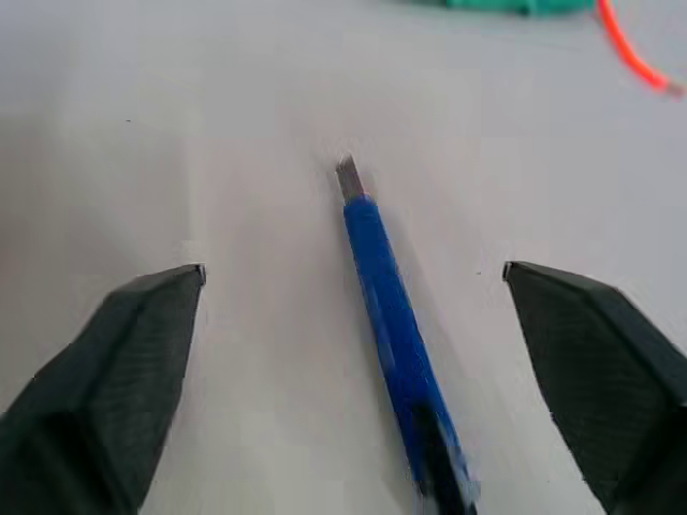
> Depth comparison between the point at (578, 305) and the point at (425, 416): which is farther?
point at (425, 416)
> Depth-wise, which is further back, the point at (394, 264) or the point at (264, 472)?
point at (394, 264)
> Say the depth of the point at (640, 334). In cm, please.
6.4
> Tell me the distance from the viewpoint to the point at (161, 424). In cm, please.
7.5
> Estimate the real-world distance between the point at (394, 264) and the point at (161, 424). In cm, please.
9.8
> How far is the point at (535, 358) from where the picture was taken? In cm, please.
8.9
